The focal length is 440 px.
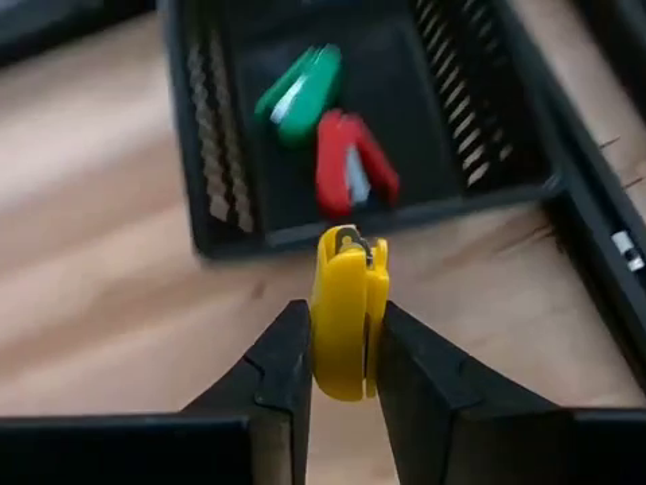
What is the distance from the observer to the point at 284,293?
168mm

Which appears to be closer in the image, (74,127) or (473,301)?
(473,301)

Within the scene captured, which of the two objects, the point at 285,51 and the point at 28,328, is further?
the point at 285,51

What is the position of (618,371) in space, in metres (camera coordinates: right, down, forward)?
(0.106, 0.046, 0.161)

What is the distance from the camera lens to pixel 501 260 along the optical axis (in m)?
0.17

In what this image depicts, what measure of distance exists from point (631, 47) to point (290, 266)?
0.17m

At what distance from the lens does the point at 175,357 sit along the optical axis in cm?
16.5

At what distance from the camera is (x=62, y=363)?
0.17 m

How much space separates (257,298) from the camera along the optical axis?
0.17 m

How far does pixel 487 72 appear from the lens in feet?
0.52

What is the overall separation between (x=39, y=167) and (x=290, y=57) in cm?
12.1

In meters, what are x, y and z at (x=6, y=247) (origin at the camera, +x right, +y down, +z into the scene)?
(-0.135, 0.002, 0.178)

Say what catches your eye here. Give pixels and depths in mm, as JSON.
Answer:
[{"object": "black basket", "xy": [220, 221], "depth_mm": 141}, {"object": "yellow stapler", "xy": [347, 317], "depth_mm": 94}]

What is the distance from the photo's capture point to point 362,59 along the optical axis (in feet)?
0.65

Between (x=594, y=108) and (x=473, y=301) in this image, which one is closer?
(x=473, y=301)

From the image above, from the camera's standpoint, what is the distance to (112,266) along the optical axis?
173mm

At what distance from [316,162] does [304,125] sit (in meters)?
0.01

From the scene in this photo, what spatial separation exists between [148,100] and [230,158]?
0.06 metres
